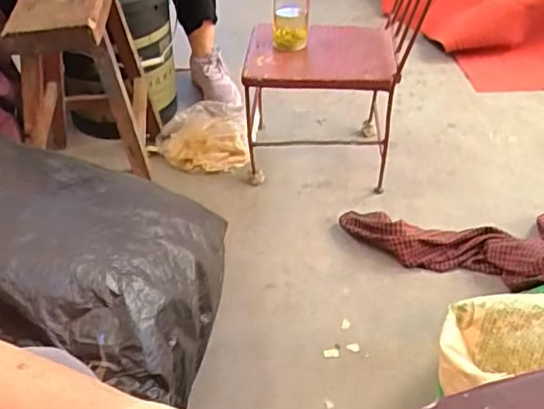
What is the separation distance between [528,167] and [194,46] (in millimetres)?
897

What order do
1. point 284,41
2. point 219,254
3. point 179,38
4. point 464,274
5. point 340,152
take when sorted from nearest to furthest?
point 219,254 → point 464,274 → point 284,41 → point 340,152 → point 179,38

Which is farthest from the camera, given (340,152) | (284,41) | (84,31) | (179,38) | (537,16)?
(537,16)

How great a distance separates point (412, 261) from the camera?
108.0 centimetres

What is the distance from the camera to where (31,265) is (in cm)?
63.9

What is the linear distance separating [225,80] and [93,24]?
69.0 centimetres

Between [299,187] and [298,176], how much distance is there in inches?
1.42

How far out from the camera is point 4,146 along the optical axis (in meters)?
0.78

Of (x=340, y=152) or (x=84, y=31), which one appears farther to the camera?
(x=340, y=152)

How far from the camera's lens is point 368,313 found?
1.00 m

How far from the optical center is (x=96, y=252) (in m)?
0.68

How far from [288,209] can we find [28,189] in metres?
0.60

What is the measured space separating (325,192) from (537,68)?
96.0cm

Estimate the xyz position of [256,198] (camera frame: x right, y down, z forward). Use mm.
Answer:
(-33, -14, 1233)

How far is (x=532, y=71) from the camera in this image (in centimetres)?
178.1

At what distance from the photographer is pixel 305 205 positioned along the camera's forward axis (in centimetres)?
122.4

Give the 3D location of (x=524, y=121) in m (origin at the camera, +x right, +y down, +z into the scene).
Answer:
(0.652, -0.215, 1.498)

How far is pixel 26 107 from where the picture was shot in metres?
0.98

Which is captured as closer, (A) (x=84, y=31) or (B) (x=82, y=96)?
(A) (x=84, y=31)

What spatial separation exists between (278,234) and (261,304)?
0.622 ft

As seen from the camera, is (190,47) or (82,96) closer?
(82,96)

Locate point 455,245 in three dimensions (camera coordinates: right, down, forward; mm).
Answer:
(343, 76, 1086)

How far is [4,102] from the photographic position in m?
1.31
